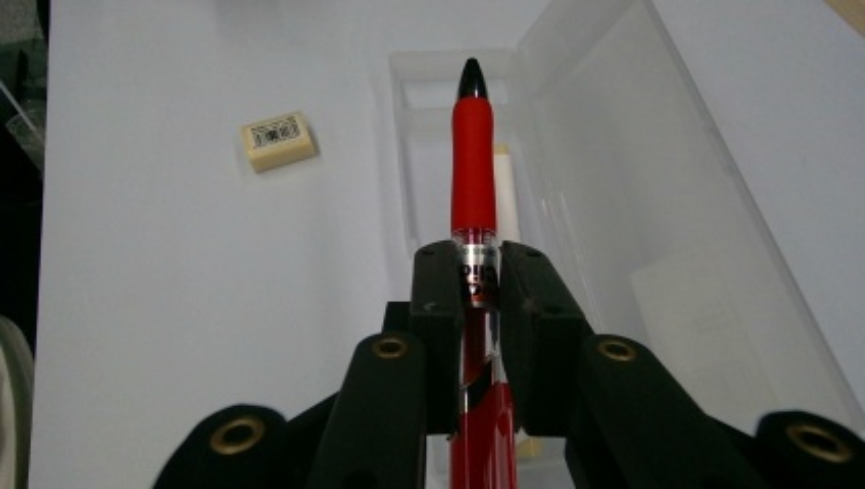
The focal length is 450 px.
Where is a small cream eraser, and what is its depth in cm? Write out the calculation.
Position in the image: (278, 139)
Endpoints: (244, 150), (309, 131)
Apparent size = √((309 - 244)² + (150 - 131)²) = 68 px
True size ≈ 3.3 cm
Depth = focal length · true size / apparent size = 450 · 3.3 / 68 = 21.8 cm
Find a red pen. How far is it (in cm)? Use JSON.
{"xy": [482, 443], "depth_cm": 8.1}
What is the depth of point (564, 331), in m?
0.068
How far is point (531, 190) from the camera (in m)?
0.232
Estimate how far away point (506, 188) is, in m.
0.216
